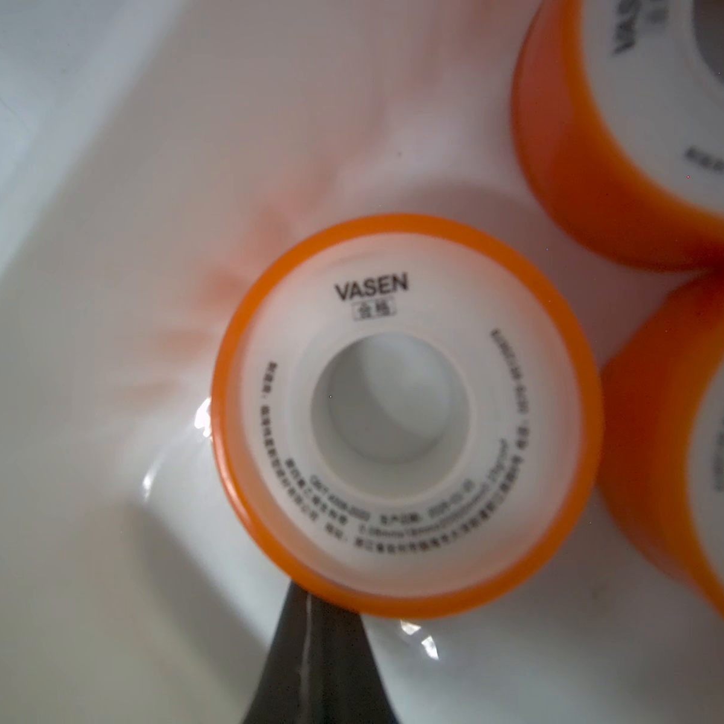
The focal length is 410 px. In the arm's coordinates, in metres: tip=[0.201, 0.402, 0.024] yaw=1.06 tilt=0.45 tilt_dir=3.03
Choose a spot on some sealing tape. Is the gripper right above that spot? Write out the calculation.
Sealing tape: at (405, 388)
Going straight down, the gripper lands at: (322, 560)
Gap right in the picture ≈ 0.020 m
Gap up in the picture ≈ 0.043 m
Picture right, in the arm's axes = (cos(yaw), sin(yaw)) = (cos(1.06), sin(1.06)) = (0.489, 0.872)
Picture up, in the arm's axes = (-sin(yaw), cos(yaw)) = (-0.872, 0.489)
Move = gap right × picture right + gap up × picture up = 0.020 × (0.489, 0.872) + 0.043 × (-0.872, 0.489) = (-0.028, 0.038) m
Target = tip + move = (0.201, 0.402) + (-0.028, 0.038) = (0.173, 0.440) m
Distance to move = √((-0.028)² + 0.038²) = 0.047 m
Lined up (within 0.02 m)? 0.047 ≥ 0.02, so no
